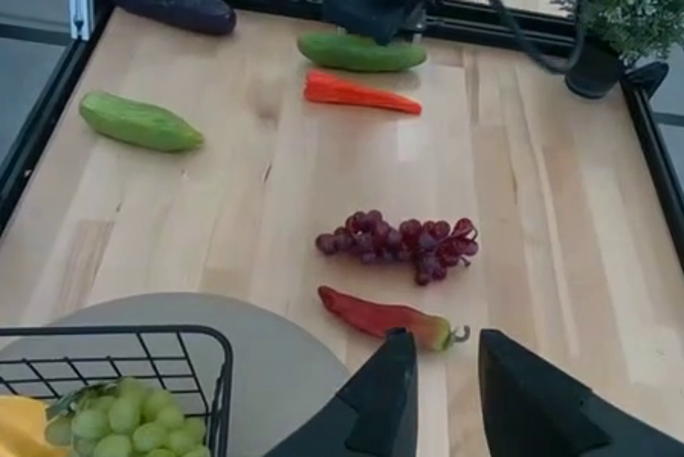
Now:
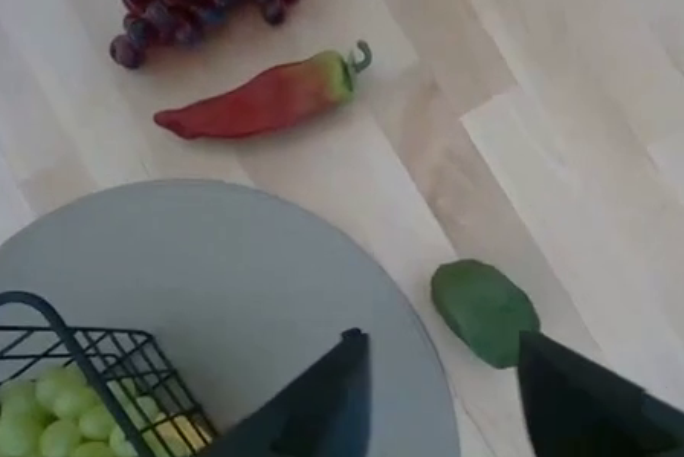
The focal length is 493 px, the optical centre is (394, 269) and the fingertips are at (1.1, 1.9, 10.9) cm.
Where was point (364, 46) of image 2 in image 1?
[467, 329]
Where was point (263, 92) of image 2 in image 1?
[391, 316]
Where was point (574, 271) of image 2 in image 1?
out of view
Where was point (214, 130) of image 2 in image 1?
[347, 316]
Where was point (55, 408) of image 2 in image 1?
[158, 415]
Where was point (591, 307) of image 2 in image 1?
out of view
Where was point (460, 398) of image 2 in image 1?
out of view
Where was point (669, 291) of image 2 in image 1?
out of view
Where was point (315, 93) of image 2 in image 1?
[421, 336]
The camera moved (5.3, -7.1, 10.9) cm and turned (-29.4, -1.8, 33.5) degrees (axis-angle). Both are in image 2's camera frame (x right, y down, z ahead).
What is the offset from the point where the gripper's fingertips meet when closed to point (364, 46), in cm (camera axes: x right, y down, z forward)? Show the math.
Match in image 1: (467, 329)
Lens distortion: small
Corrected for the turn = (467, 329) rotated by (29.4, 1.8, -33.5) degrees = (435, 17)
Disparity in x = 435 - 364 = 71 px
Pixels from centre = 435 - 394 = 41 px
Depth = (focal length · move right - pixels from centre · move ahead) / disparity = (493 · 5.3 - 41 · 10.9) / 71 = (2612.9 - 446.9) / 71 = 2166 / 71 = 30.5 cm
Right of the camera = (x - centre x) · depth / focal length = (364 - 394) · 30.5 / 493 = -1.9 cm
Down from the camera = (y - centre y) · depth / focal length = (46 - 269) · 30.5 / 493 = -13.8 cm
Offset = (right, down, depth) - fingertips = (-1.9, -13.8, 30.5) - (1.1, 1.9, 10.9) = (-3.0, -15.7, 19.6) cm
Would closing now pinch that exact spot? no
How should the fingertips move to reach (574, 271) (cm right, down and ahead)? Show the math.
Match in image 1: out of view, so can't triangulate
Estimated depth ≈ 31.8 cm
Right of the camera = (x - centre x) · depth / focal length = (574 - 394) · 31.8 / 493 = 11.6 cm
Down from the camera = (y - centre y) · depth / focal length = (271 - 269) · 31.8 / 493 = 0.1 cm
Offset = (right, down, depth) - fingertips = (11.6, 0.1, 31.8) - (1.1, 1.9, 10.9) = (10.5, -1.8, 20.9) cm
Would closing now pinch that exact spot? no
